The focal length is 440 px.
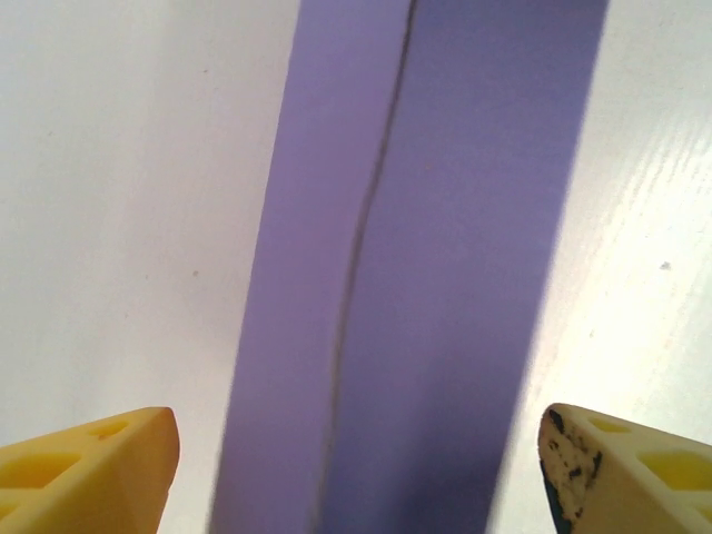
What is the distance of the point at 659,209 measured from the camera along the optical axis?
0.168 m

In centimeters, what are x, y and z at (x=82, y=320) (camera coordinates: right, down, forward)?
(-12.4, 2.5, 19.9)

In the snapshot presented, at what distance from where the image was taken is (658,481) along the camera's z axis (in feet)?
0.202

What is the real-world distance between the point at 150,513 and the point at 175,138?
0.486 ft

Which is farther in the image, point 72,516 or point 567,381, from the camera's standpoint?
point 567,381

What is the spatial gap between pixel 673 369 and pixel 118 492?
19.9cm

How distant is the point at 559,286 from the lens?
0.176 metres

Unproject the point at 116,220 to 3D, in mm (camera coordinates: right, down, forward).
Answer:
(-104, -20, 192)

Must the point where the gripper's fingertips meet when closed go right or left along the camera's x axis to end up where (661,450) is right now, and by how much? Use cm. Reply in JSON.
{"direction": "right", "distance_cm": 4.8}

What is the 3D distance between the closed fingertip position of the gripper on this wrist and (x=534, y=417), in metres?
0.122

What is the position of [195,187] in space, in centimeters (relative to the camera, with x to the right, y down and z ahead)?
(-6.7, -3.4, 18.6)

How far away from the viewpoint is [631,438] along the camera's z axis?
0.241 ft

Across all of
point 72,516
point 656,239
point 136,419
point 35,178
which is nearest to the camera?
point 72,516

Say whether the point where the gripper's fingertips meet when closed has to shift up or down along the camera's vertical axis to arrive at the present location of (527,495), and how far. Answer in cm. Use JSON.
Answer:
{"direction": "down", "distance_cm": 6.5}

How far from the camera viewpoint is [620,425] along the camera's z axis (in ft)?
0.260

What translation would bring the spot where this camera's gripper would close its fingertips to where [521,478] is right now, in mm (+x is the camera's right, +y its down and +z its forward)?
(71, 57, 95)

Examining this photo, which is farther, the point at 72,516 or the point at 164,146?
the point at 164,146

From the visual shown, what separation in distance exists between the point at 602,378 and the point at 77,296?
0.233 metres

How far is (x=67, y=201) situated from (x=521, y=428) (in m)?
0.222

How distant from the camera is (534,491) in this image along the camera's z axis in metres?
0.188

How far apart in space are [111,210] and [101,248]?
1.8 centimetres

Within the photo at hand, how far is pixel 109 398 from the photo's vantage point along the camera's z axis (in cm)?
20.3

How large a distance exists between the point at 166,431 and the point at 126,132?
145 mm

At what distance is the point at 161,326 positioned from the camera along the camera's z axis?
19.6 cm

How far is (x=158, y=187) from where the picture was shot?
0.188 m

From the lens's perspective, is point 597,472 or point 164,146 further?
point 164,146

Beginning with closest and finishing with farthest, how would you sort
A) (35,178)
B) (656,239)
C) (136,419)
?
(136,419)
(656,239)
(35,178)
